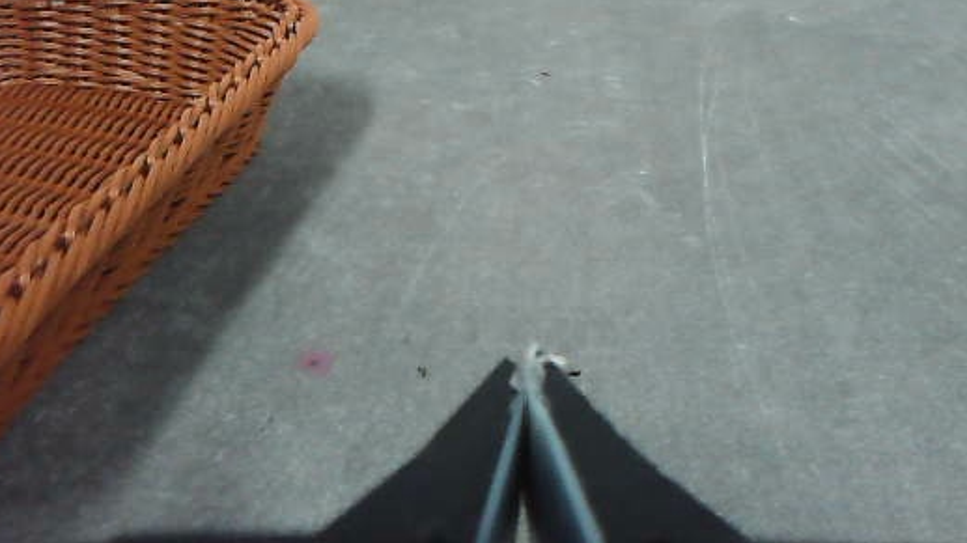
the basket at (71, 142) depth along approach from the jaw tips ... 23.7 cm
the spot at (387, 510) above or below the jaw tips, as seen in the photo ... below
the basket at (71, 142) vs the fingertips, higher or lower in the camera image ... higher
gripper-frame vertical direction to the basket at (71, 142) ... down
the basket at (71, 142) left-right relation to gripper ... left
